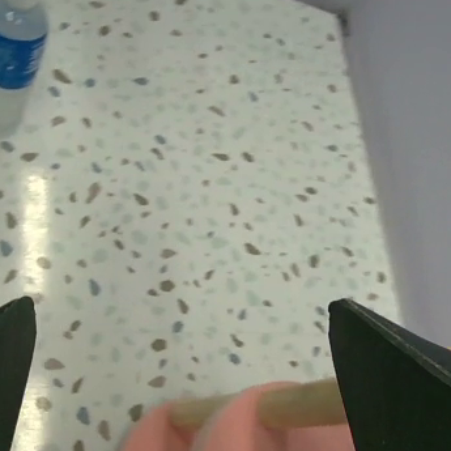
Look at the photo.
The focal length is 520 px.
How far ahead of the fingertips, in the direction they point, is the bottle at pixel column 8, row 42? Around 0.334 meters to go.
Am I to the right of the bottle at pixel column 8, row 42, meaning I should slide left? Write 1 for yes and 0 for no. 1
